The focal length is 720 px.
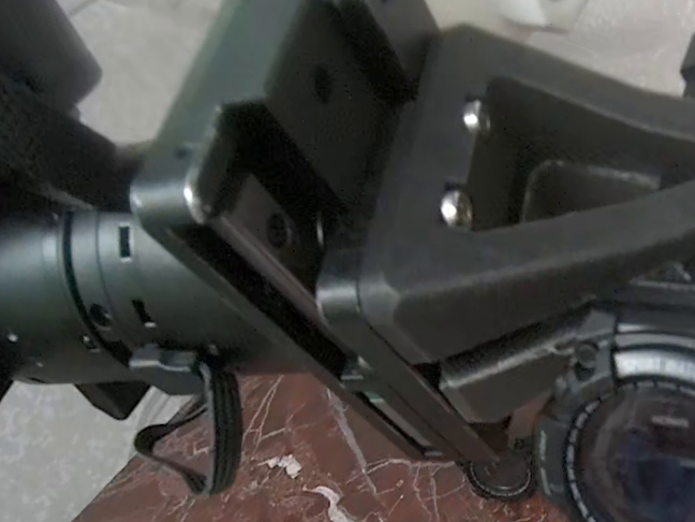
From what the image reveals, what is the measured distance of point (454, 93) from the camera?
14.6cm

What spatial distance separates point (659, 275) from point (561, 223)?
20 mm

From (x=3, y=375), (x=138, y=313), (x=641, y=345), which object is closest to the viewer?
(x=641, y=345)

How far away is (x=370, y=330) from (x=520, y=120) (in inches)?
2.12

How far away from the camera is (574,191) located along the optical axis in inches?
6.28

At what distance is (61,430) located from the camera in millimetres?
812

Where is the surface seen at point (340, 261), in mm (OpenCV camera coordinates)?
(0, 1, 135)

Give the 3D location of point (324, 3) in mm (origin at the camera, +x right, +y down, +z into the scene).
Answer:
(-2, -42, 140)

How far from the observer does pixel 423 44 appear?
0.154 metres

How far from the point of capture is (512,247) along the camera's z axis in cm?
12.4

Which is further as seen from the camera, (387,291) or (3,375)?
(3,375)

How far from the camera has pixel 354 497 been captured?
21.14 inches

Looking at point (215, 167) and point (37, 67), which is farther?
point (37, 67)

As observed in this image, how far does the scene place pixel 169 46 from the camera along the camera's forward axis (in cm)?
83.2

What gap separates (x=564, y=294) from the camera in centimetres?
12.4

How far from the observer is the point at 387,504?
1.672ft

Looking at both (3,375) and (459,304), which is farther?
(3,375)

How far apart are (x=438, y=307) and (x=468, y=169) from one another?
0.085 ft

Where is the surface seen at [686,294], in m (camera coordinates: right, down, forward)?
(0.060, 0.005, 0.119)

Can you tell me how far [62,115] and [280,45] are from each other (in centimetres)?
6.5

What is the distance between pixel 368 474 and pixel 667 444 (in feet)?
1.473

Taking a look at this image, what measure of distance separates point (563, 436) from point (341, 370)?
0.050 m

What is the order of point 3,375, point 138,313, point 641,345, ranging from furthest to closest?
1. point 3,375
2. point 138,313
3. point 641,345
